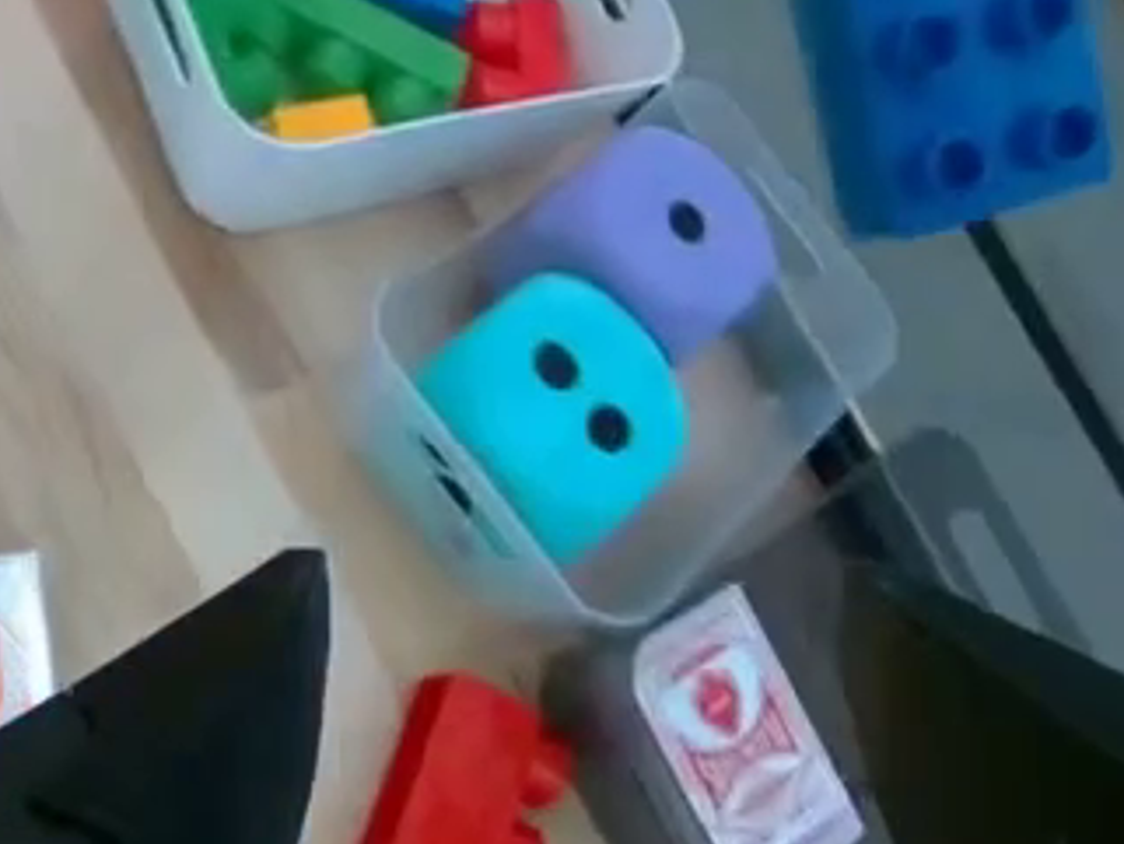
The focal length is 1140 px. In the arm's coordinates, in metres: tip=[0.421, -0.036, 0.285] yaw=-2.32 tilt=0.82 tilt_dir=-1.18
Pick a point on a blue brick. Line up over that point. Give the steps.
Blue brick: pixel (954, 1)
Going straight down, the gripper lands at: (137, 770)
Offset right in the picture ≈ 0.051 m
Offset up in the picture ≈ 0.080 m
Picture right, in the arm's axes = (cos(yaw), sin(yaw)) = (cos(-2.32), sin(-2.32)) = (-0.681, -0.732)
Picture up, in the arm's axes = (-sin(yaw), cos(yaw)) = (0.732, -0.681)
Move = offset right × picture right + offset up × picture up = 0.051 × (-0.681, -0.732) + 0.080 × (0.732, -0.681) = (0.024, -0.092) m
Goal = tip + move = (0.421, -0.036) + (0.024, -0.092) = (0.445, -0.128) m
Length of the move = √(0.024² + (-0.092)²) = 0.095 m
Already lined up (within 0.02 m)? 0.095 ≥ 0.02, so no
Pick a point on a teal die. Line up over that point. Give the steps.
Teal die: pixel (551, 404)
Going straight down, the gripper lands at: (137, 770)
Offset right in the picture ≈ 0.107 m
Offset up in the picture ≈ 0.112 m
Picture right, in the arm's axes = (cos(yaw), sin(yaw)) = (cos(-2.32), sin(-2.32)) = (-0.681, -0.732)
Picture up, in the arm's axes = (-sin(yaw), cos(yaw)) = (0.732, -0.681)
Move = offset right × picture right + offset up × picture up = 0.107 × (-0.681, -0.732) + 0.112 × (0.732, -0.681) = (0.009, -0.155) m
Goal = tip + move = (0.421, -0.036) + (0.009, -0.155) = (0.430, -0.191) m
Length of the move = √(0.009² + (-0.155)²) = 0.155 m
Already lined up (within 0.02 m)? 0.155 ≥ 0.02, so no
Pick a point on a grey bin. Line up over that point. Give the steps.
Grey bin: pixel (674, 821)
Going straight down, the gripper lands at: (137, 770)
Offset right in the picture ≈ 0.177 m
Offset up in the picture ≈ -0.014 m
Picture right, in the arm's axes = (cos(yaw), sin(yaw)) = (cos(-2.32), sin(-2.32)) = (-0.681, -0.732)
Picture up, in the arm's axes = (-sin(yaw), cos(yaw)) = (0.732, -0.681)
Move = offset right × picture right + offset up × picture up = 0.177 × (-0.681, -0.732) + (-0.014) × (0.732, -0.681) = (-0.131, -0.120) m
Goal = tip + move = (0.421, -0.036) + (-0.131, -0.120) = (0.290, -0.156) m
Length of the move = √((-0.131)² + (-0.120)²) = 0.178 m
Already lined up (within 0.02 m)? 0.178 ≥ 0.02, so no
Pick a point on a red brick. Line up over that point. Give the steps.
Red brick: pixel (449, 821)
Going straight down, the gripper lands at: (137, 770)
Offset right in the picture ≈ 0.097 m
Offset up in the picture ≈ -0.015 m
Picture right, in the arm's axes = (cos(yaw), sin(yaw)) = (cos(-2.32), sin(-2.32)) = (-0.681, -0.732)
Picture up, in the arm's axes = (-sin(yaw), cos(yaw)) = (0.732, -0.681)
Move = offset right × picture right + offset up × picture up = 0.097 × (-0.681, -0.732) + (-0.015) × (0.732, -0.681) = (-0.077, -0.061) m
Goal = tip + move = (0.421, -0.036) + (-0.077, -0.061) = (0.344, -0.097) m
Length of the move = √((-0.077)² + (-0.061)²) = 0.098 m
Already lined up (within 0.02 m)? 0.098 ≥ 0.02, so no
